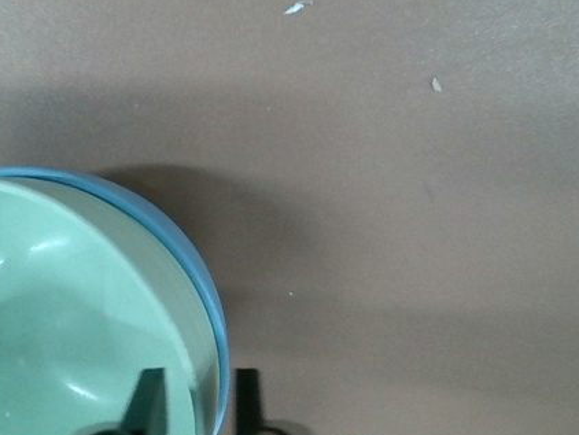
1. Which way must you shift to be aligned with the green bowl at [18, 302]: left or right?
Left
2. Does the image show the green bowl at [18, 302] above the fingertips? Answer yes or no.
Yes
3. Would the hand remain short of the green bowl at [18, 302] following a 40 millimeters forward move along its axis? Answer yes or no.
Yes
